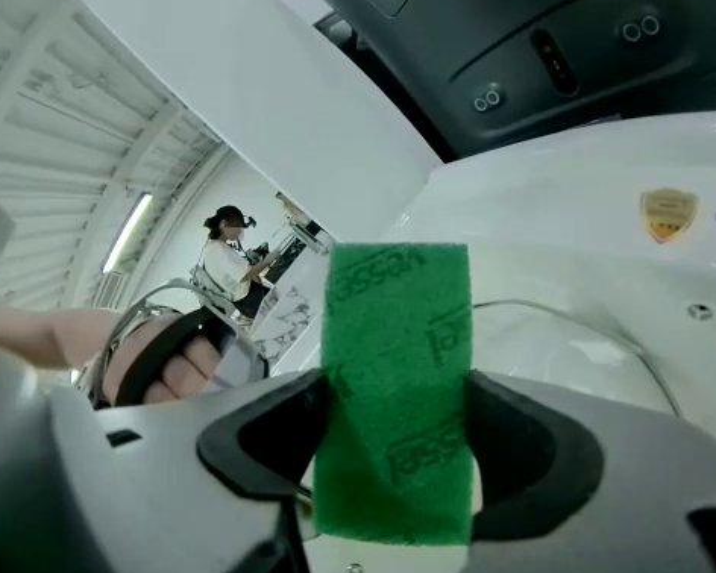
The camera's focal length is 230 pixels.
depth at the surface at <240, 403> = 7.3 centimeters.
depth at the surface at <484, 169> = 23.0 centimeters.
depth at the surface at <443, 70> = 24.3 centimeters.
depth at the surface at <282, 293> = 109.9 centimeters.
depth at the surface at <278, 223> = 340.3 centimeters.
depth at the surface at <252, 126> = 28.7 centimeters.
